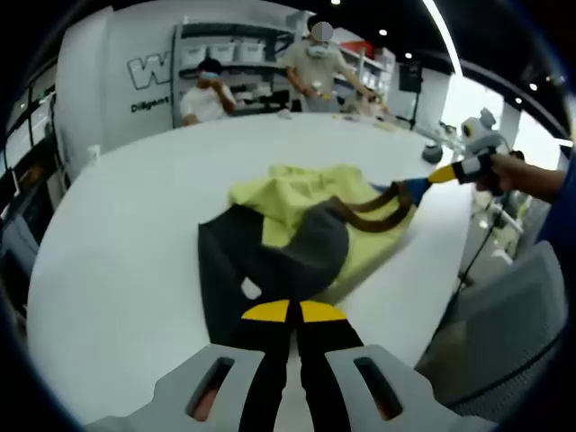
Out of the spot at (288, 82) and the spot at (200, 200), the one further from the camera is the spot at (288, 82).
Out of the spot at (228, 96) and the spot at (372, 339), the one further from the camera is the spot at (228, 96).
Out of the spot at (351, 123) and the spot at (141, 268), the one further from the camera is the spot at (351, 123).
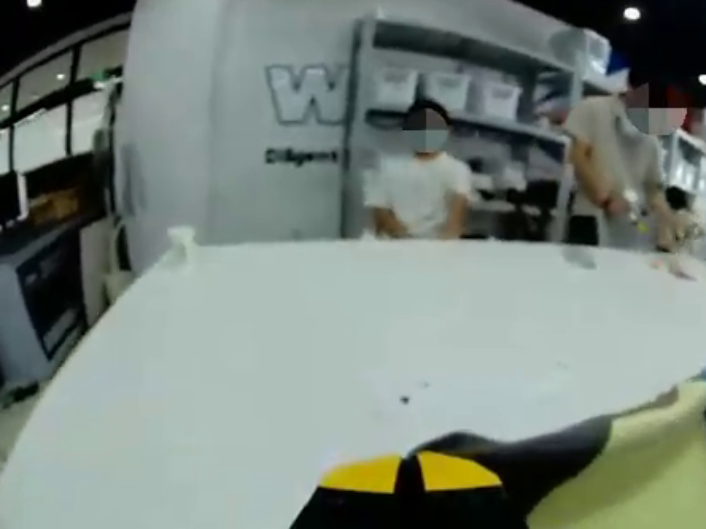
Out of the spot at (477, 418) and the spot at (663, 143), the one further from the camera is the spot at (663, 143).
Out of the spot at (538, 308) and the spot at (113, 335), the one further from the camera is the spot at (538, 308).
Out of the spot at (293, 340) and the spot at (275, 89), the one further from the camera is the spot at (275, 89).
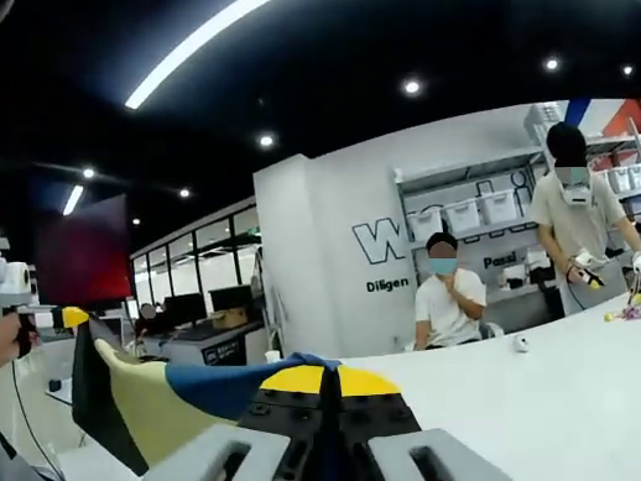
Out of the spot at (512, 292) and the spot at (236, 281), the one further from the camera is the spot at (236, 281).
Out of the spot at (312, 217) and the spot at (381, 407), the one further from the camera is the spot at (312, 217).
Out of the spot at (546, 213) and the spot at (514, 151), the one further from the camera is the spot at (514, 151).
